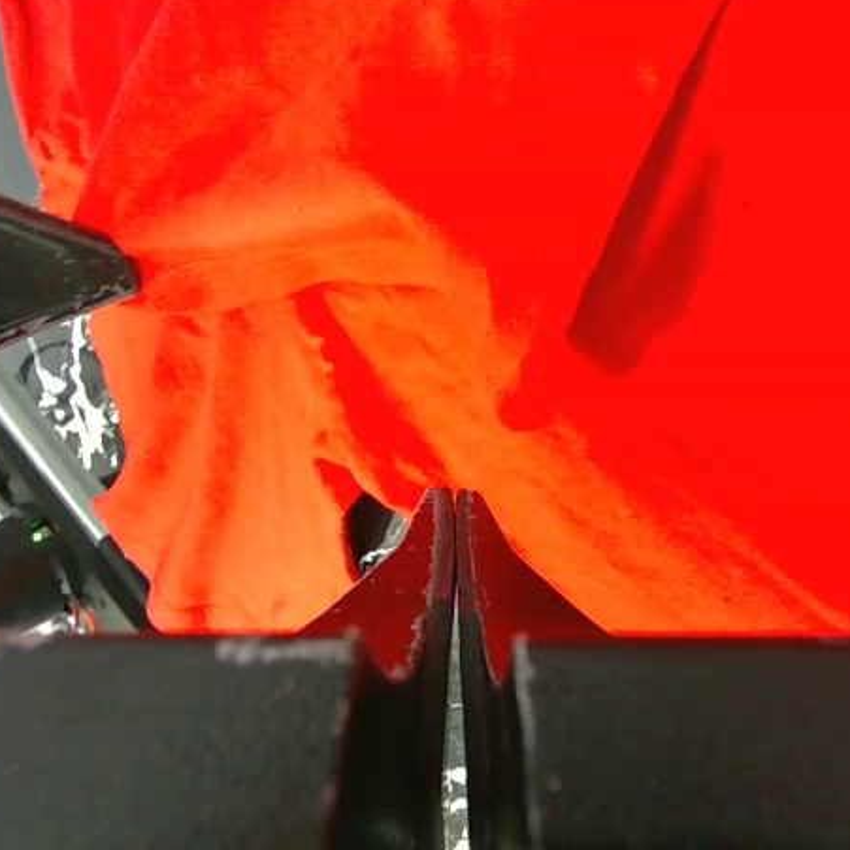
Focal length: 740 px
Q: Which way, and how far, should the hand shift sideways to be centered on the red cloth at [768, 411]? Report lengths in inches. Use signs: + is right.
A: 2.4
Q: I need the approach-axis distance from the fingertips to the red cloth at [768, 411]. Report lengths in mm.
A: 9
